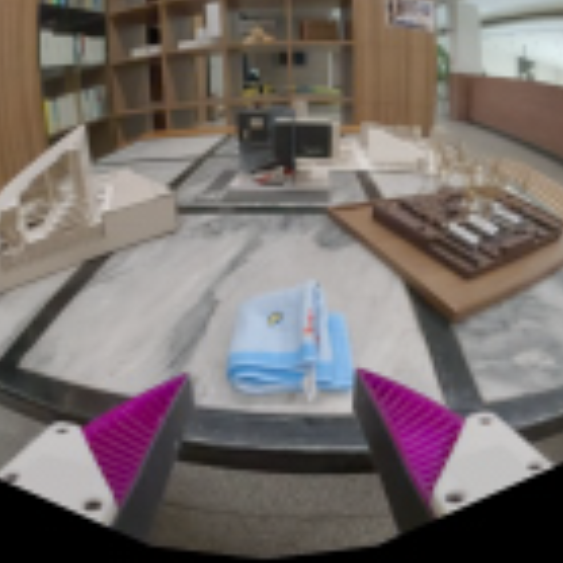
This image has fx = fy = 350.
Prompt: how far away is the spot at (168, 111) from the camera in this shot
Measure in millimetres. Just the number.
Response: 2829

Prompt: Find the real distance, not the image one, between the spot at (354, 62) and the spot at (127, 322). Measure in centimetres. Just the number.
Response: 277.3

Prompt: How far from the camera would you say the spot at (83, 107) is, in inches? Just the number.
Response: 88.1

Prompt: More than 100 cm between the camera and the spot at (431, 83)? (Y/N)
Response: Y

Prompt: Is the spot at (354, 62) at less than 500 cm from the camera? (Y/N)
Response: Y

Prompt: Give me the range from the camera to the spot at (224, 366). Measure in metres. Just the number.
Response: 0.414

